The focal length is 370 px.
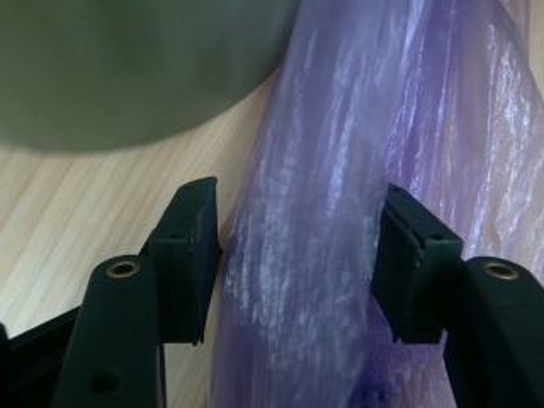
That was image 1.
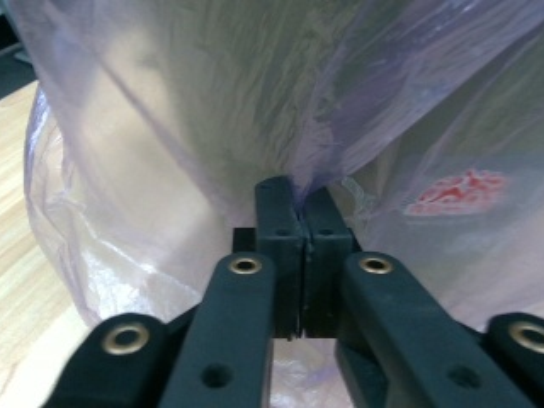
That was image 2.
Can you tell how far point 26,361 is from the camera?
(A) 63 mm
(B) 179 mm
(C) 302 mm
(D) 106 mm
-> (B) 179 mm
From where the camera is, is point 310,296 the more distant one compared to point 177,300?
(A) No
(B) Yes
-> (A) No
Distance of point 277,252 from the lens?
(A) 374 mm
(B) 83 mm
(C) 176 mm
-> (B) 83 mm
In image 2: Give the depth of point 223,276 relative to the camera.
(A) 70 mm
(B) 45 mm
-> (A) 70 mm
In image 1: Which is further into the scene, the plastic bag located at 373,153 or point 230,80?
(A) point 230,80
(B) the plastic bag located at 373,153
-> (A) point 230,80
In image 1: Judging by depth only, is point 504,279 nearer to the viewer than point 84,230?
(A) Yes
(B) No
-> (A) Yes
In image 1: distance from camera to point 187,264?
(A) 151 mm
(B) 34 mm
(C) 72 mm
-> (C) 72 mm
